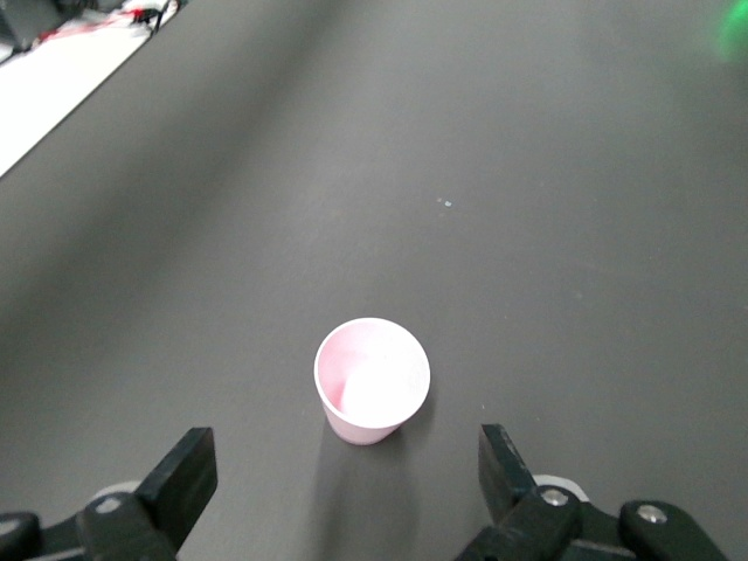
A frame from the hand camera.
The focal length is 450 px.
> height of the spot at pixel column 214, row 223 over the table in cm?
0.0
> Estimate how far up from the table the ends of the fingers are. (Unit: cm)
18.6
